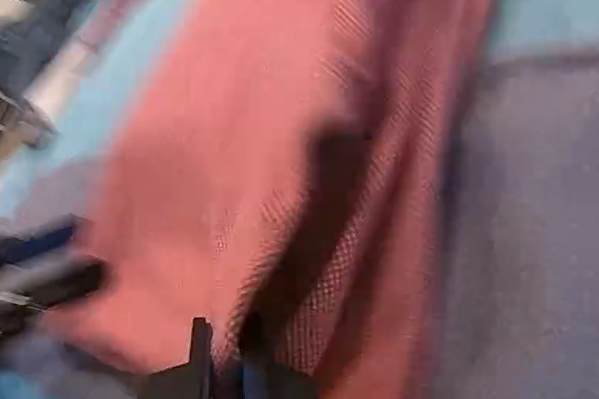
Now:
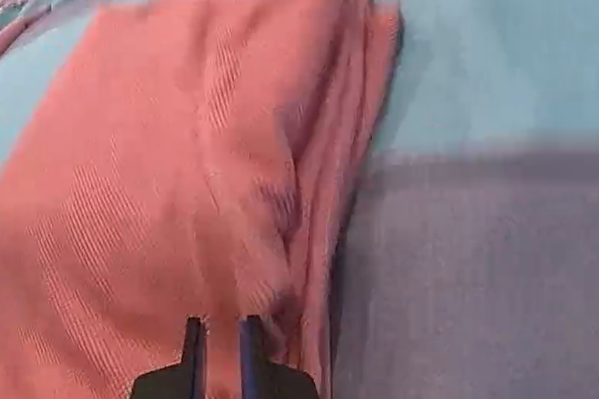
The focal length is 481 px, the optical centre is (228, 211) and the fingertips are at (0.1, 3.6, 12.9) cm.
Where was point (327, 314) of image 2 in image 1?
[434, 209]
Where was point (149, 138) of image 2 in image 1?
[269, 60]
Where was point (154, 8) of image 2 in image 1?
out of view
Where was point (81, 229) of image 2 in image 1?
[200, 153]
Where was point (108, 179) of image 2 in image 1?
[229, 102]
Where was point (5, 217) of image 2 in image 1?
[131, 151]
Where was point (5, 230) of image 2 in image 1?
[131, 163]
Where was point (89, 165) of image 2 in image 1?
[212, 91]
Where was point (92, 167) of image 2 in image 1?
[214, 93]
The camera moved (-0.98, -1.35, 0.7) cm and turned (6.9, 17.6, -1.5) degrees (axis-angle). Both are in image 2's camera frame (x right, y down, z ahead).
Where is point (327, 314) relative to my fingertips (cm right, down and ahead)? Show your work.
Same point in image 1: (434, 209)
Lens distortion: too large to triangulate
Estimated depth ≈ 12.2 cm
Right of the camera = (x - centre x) * depth / focal length = (327 - 228) * 12.2 / 481 = 2.5 cm
Down from the camera = (y - centre y) * depth / focal length = (314 - 211) * 12.2 / 481 = 2.6 cm
From the fingertips = (right, down, depth) - fingertips = (2.5, 2.6, 12.2) - (0.1, 3.6, 12.9) = (2.4, -1.0, -0.7) cm
Between the fingers? maybe
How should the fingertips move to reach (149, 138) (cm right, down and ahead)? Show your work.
Same point in image 1: (269, 60)
Lens distortion: too large to triangulate
Estimated depth ≈ 17.7 cm
Right of the camera = (x - centre x) * depth / focal length = (149 - 228) * 17.7 / 481 = -2.9 cm
Down from the camera = (y - centre y) * depth / focal length = (138 - 211) * 17.7 / 481 = -2.7 cm
From the fingertips = (right, down, depth) - fingertips = (-2.9, -2.7, 17.7) - (0.1, 3.6, 12.9) = (-3.0, -6.3, 4.8) cm
Between the fingers? no
